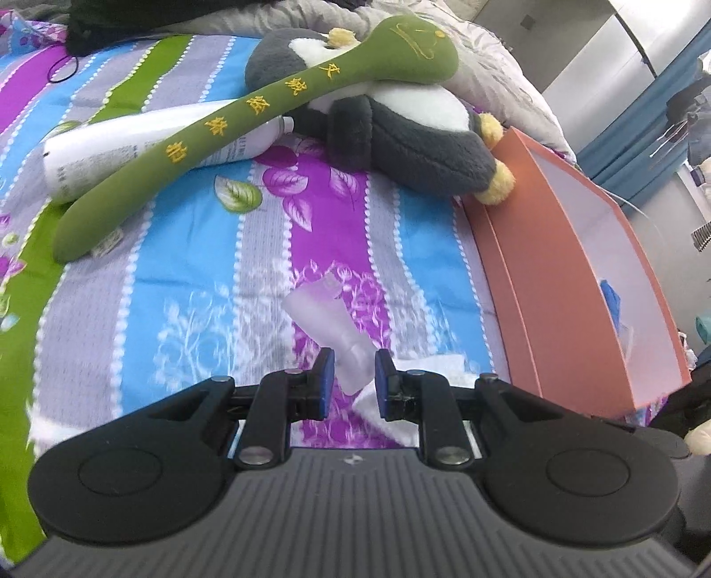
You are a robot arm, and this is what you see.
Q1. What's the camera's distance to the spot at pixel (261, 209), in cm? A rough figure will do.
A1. approximately 27 cm

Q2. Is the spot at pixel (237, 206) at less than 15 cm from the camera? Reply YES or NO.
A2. NO

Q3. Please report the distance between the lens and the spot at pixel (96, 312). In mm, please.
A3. approximately 173 mm

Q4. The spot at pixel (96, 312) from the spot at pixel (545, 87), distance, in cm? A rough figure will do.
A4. approximately 215 cm

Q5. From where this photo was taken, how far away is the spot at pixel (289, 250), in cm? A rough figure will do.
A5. approximately 26 cm

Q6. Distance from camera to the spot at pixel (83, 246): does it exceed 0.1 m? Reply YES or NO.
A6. YES

